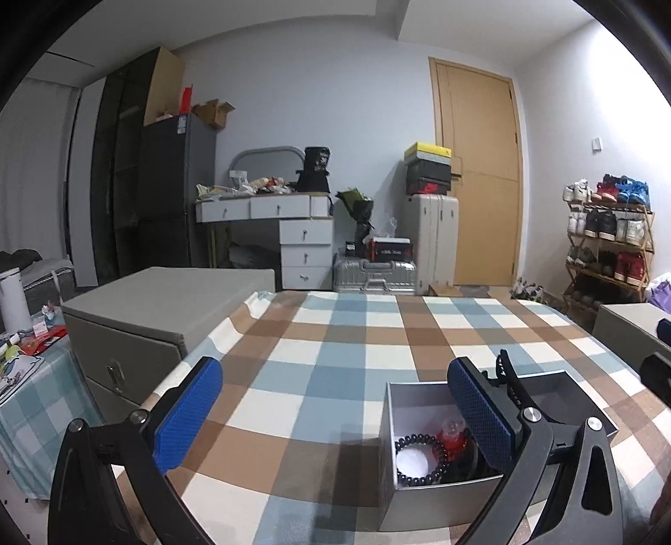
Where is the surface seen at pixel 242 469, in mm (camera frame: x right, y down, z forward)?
(-74, 154, 156)

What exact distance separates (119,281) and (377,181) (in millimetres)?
1903

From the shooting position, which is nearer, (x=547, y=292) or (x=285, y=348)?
(x=285, y=348)

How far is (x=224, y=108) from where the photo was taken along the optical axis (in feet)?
5.923

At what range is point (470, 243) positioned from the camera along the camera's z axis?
6.932 feet

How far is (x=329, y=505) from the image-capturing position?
0.426ft

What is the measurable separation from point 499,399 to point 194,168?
210.1 cm

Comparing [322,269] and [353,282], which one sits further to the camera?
[322,269]

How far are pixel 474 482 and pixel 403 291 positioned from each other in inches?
56.14

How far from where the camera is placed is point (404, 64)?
1.747 m

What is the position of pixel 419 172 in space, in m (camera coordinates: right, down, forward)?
(0.563, -0.678, 1.636)

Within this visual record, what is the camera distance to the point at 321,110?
1.887 metres

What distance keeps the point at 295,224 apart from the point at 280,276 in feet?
1.432

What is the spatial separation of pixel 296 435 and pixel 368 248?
4.482 ft

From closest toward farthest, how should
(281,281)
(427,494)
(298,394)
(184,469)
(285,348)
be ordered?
(427,494)
(184,469)
(298,394)
(285,348)
(281,281)

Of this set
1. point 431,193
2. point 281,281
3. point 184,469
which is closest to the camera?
point 184,469

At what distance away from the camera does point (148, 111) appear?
1.487 metres

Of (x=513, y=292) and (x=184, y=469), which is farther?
(x=513, y=292)

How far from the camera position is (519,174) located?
75.44 inches

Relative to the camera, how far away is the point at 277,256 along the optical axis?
1982mm

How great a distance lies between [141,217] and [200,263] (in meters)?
0.650

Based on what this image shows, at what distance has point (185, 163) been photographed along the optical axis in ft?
5.052

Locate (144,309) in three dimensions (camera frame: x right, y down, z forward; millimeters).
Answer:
(-317, 57, 352)
